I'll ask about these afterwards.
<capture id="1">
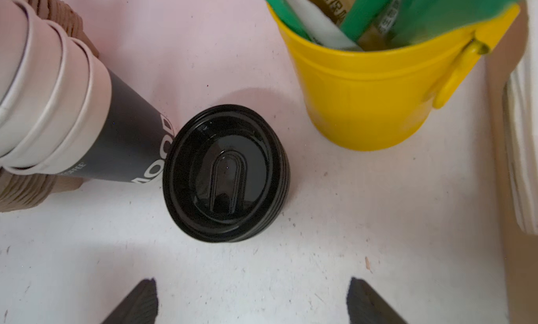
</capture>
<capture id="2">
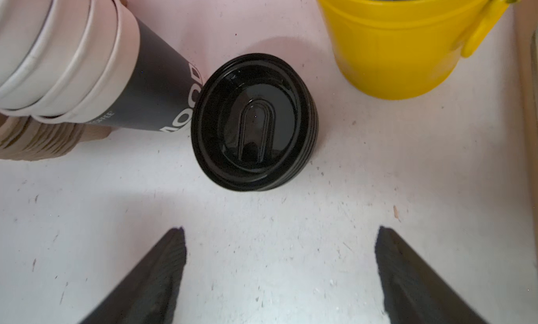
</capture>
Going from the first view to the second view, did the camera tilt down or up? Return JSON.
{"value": "down"}

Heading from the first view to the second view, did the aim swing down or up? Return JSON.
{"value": "down"}

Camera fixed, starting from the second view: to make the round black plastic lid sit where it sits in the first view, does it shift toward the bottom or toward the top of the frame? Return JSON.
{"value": "toward the bottom"}

